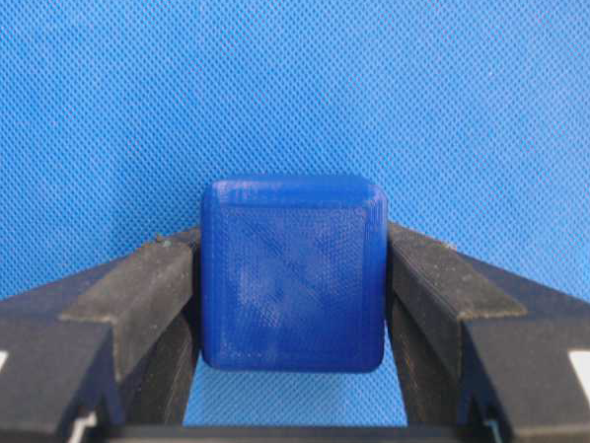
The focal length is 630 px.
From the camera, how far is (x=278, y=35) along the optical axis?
166 mm

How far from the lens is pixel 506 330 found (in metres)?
0.09

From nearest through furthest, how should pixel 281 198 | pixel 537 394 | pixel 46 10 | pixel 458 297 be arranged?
1. pixel 537 394
2. pixel 458 297
3. pixel 281 198
4. pixel 46 10

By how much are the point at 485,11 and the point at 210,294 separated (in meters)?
0.10

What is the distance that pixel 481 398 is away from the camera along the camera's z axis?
91 mm

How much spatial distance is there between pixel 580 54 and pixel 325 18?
0.07 meters

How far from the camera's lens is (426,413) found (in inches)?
4.93

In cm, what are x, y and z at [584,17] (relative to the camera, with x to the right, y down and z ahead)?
(7.7, -5.4, 16.6)

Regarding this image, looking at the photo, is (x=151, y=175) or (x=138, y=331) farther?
(x=151, y=175)

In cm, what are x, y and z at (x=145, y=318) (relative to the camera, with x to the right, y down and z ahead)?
(-2.6, 1.7, 11.1)

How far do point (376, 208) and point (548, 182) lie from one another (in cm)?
6.9

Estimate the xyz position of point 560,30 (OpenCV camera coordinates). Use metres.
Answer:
(0.071, -0.051, 0.167)

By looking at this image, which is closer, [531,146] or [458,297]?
[458,297]

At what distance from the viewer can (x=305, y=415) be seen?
182 millimetres

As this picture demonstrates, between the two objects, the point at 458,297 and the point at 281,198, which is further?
the point at 281,198

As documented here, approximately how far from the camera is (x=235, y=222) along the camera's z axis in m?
0.13

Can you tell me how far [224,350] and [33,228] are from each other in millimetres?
76

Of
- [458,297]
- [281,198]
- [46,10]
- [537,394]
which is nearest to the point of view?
[537,394]

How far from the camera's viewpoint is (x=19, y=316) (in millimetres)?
95

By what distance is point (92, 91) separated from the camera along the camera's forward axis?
0.553 feet

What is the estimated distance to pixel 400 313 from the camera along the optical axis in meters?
0.14

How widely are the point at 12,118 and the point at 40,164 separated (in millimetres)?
14

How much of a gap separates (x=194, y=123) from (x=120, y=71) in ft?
0.08
